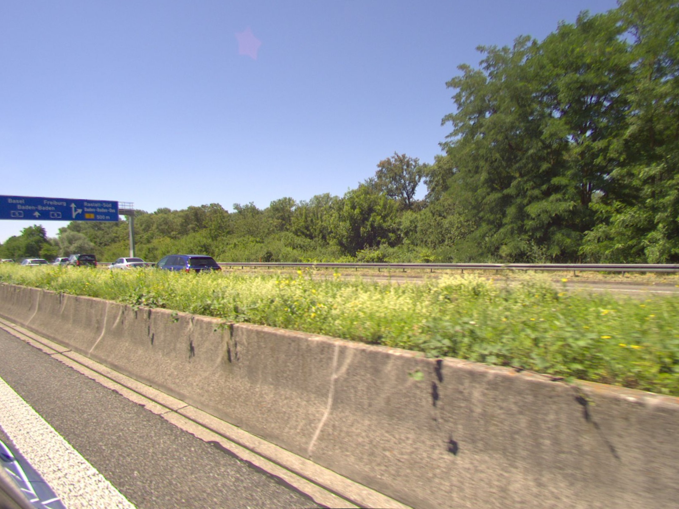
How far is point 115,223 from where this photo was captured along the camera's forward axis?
57951mm

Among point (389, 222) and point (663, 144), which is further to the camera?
point (389, 222)

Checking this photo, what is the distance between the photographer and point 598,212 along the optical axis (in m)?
23.1

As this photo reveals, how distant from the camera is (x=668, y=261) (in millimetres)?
19341

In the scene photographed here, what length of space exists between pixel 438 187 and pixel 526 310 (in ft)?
229

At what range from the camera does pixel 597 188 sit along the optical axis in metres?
26.8

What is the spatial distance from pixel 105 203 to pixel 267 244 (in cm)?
2569

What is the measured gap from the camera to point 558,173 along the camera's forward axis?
23284 millimetres

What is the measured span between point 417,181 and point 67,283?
6956cm

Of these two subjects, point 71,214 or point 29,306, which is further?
point 71,214

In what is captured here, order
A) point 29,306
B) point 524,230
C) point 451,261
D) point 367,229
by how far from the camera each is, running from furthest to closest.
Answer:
point 367,229 → point 451,261 → point 524,230 → point 29,306

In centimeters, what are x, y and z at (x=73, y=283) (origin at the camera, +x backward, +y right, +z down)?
(-910, -559, 60)

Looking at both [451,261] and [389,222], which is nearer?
[451,261]

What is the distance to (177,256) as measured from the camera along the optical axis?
52776mm

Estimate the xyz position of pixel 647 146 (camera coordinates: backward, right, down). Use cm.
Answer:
(-2125, 1585, -541)

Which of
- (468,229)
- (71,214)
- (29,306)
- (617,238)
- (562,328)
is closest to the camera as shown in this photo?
(562,328)

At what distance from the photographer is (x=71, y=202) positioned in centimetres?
5443

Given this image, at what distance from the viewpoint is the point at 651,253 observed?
58.9ft

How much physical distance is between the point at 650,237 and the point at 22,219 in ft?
199

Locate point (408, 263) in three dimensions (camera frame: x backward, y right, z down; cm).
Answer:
(-2979, 487, 58)

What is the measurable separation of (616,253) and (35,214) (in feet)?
194

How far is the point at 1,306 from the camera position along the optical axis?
1178 cm

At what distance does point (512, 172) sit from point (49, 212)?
176ft
